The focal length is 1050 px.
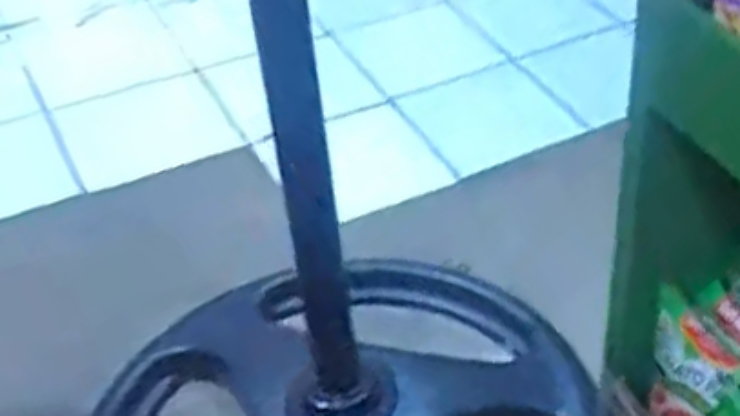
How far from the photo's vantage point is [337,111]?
1.518m

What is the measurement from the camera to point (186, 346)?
112.1 centimetres

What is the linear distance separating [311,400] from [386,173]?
0.715 metres

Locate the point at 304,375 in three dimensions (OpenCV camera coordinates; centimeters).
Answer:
(-5.7, 15.6, 101.5)

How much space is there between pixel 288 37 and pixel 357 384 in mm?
376

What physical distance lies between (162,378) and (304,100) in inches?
17.52

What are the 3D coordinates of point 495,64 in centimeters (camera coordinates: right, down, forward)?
(18.9, -21.8, 158.0)

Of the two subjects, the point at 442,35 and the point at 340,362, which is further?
the point at 442,35

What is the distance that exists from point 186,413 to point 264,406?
3.11 inches

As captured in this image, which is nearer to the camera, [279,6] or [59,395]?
[279,6]

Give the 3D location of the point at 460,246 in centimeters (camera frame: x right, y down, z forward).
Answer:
(12.1, 5.0, 138.8)

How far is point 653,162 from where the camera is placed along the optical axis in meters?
0.553

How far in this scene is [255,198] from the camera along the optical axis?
3.922 ft

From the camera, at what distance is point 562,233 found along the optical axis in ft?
4.517

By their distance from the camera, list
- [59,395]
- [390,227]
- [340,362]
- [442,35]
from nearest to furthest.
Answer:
[340,362]
[59,395]
[390,227]
[442,35]

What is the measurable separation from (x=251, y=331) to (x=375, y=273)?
14.0 centimetres

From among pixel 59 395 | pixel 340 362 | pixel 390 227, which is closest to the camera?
pixel 340 362

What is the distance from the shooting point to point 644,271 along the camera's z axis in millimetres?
596

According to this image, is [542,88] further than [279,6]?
Yes

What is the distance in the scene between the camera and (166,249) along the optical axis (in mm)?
1174

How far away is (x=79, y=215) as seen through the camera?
1256 millimetres

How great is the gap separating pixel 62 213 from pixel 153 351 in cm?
25.4

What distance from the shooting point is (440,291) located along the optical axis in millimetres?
1138
